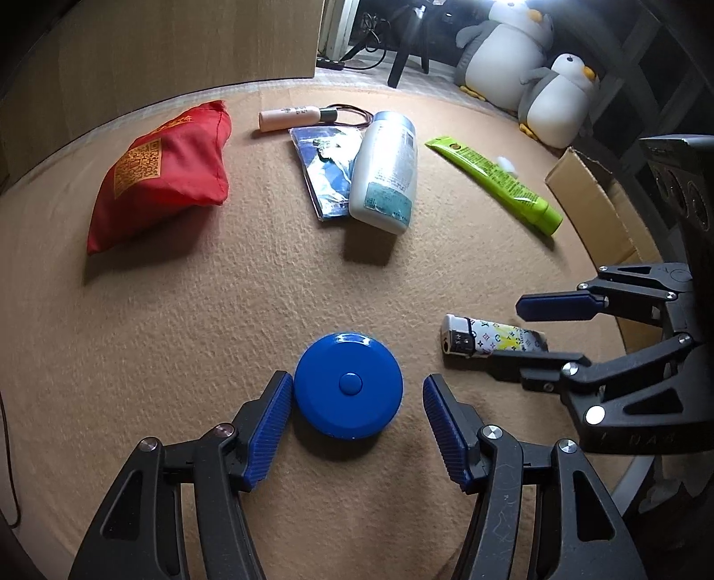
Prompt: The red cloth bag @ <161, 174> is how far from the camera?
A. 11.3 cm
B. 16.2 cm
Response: A.

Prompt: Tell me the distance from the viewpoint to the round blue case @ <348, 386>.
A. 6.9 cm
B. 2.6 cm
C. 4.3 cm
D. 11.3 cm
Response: D.

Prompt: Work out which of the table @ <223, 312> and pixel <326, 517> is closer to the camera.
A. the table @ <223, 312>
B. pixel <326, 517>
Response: B.

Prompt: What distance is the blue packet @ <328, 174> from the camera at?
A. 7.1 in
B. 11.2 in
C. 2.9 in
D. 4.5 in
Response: A.

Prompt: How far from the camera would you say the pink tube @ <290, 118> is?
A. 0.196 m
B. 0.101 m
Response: A.

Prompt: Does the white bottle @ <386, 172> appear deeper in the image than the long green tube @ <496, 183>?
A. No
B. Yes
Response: A.

